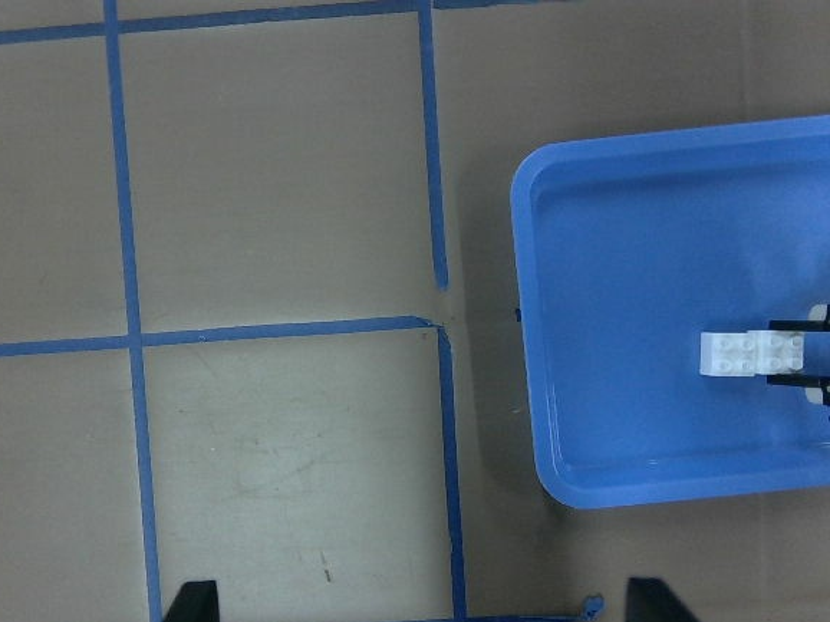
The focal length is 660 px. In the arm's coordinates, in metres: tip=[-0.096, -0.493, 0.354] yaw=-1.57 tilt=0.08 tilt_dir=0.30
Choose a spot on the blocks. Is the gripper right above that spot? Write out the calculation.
Blocks: at (751, 351)
Going straight down, the gripper lands at: (402, 408)
Error right in the picture ≈ 0.257 m
Error up in the picture ≈ 0.042 m
Picture right, in the arm's axes = (cos(yaw), sin(yaw)) = (cos(-1.57), sin(-1.57)) = (0.001, -1.000)
Picture up, in the arm's axes = (-sin(yaw), cos(yaw)) = (1.000, 0.001)
Move = error right × picture right + error up × picture up = 0.257 × (0.001, -1.000) + 0.042 × (1.000, 0.001) = (0.042, -0.257) m
New position = tip + move = (-0.096, -0.493) + (0.042, -0.257) = (-0.054, -0.750) m
Distance to move = √(0.042² + (-0.257)²) = 0.260 m
Lined up (within 0.02 m)? 0.260 ≥ 0.02, so no
